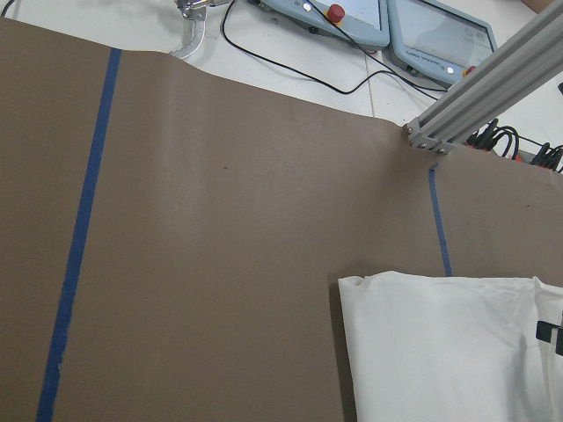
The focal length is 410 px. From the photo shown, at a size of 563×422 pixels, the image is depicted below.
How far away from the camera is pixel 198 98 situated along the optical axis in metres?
0.44

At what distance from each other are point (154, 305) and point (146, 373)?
0.172 ft

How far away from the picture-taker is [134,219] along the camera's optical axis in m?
0.36

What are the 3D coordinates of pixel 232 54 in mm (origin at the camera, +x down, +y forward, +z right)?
(-246, 631, -76)

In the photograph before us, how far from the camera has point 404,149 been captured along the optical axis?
21.28 inches

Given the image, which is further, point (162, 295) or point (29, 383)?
point (162, 295)

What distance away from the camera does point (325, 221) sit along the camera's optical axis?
0.45 metres

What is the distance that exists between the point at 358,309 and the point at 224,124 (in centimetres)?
23.7

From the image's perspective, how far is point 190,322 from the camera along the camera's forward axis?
345 mm

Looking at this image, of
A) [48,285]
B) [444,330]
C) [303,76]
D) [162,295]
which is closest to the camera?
[48,285]

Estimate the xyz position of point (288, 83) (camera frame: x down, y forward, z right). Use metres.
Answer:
(-0.209, 0.655, 0.010)

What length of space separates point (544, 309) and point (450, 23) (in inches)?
25.66

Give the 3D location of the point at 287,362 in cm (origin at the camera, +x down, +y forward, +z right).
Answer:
(13.3, 36.6, 0.5)

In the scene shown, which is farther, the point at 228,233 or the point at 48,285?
the point at 228,233

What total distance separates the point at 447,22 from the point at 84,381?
37.03 inches

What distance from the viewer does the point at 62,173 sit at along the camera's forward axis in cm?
35.0

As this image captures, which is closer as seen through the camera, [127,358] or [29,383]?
[29,383]

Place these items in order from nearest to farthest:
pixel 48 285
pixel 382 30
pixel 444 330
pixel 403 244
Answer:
pixel 48 285, pixel 444 330, pixel 403 244, pixel 382 30

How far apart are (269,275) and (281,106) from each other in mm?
206

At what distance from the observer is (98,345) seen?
31.0cm

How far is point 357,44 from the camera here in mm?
740

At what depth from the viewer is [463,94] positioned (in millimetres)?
472

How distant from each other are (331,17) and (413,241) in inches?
17.15
